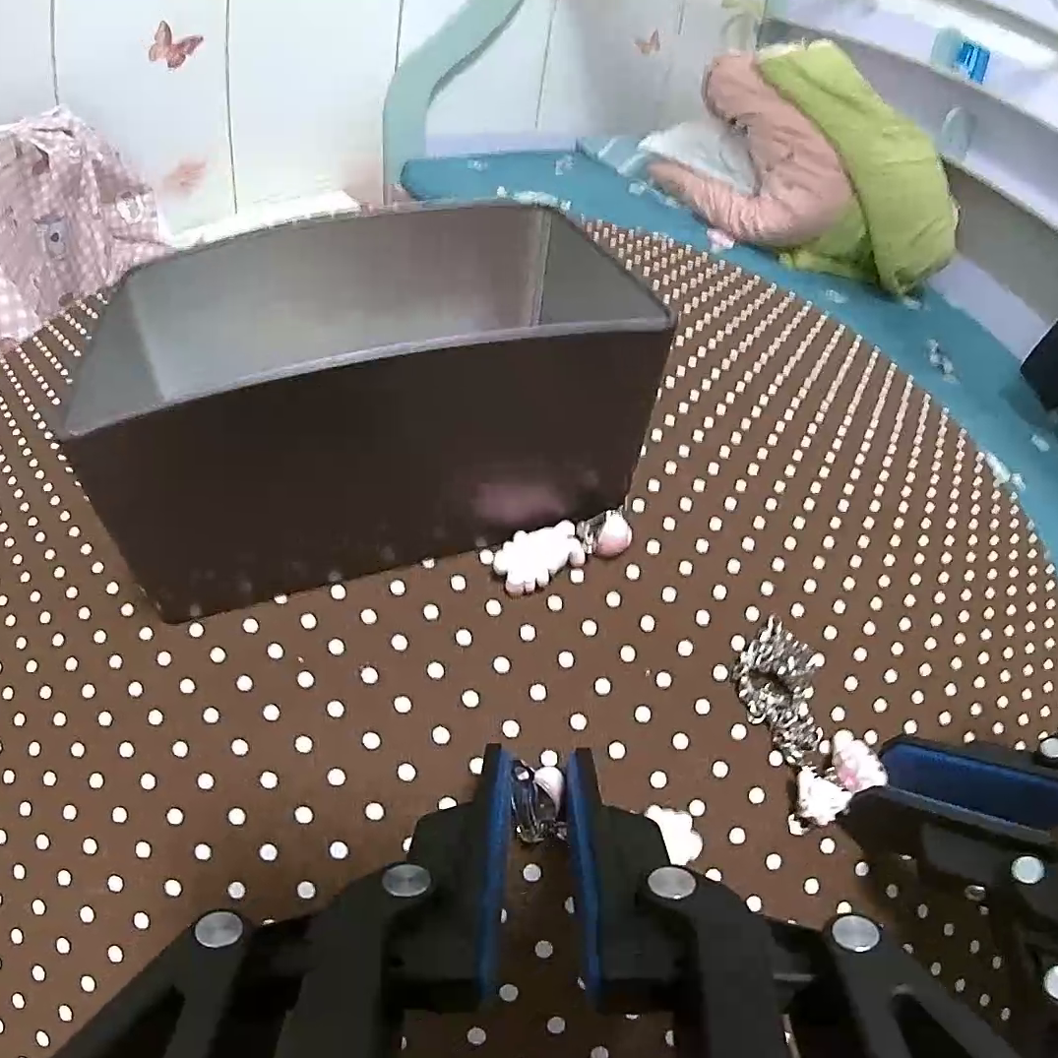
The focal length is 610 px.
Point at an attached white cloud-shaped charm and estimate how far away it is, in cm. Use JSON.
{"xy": [528, 563], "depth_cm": 15.9}
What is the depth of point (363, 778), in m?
0.13
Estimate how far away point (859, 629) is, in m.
0.17
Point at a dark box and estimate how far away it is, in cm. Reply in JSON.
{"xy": [292, 407], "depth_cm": 10.8}
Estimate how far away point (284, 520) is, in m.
0.13
